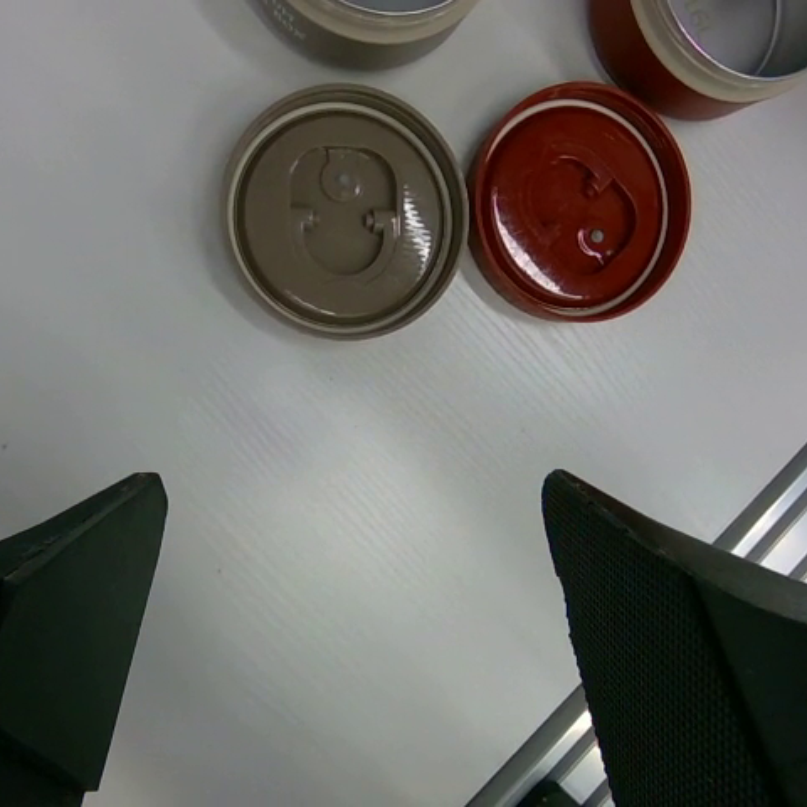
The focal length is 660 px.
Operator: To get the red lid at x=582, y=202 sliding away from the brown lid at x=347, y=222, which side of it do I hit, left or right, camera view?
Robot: left
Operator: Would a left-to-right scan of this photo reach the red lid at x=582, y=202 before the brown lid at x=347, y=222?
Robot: no
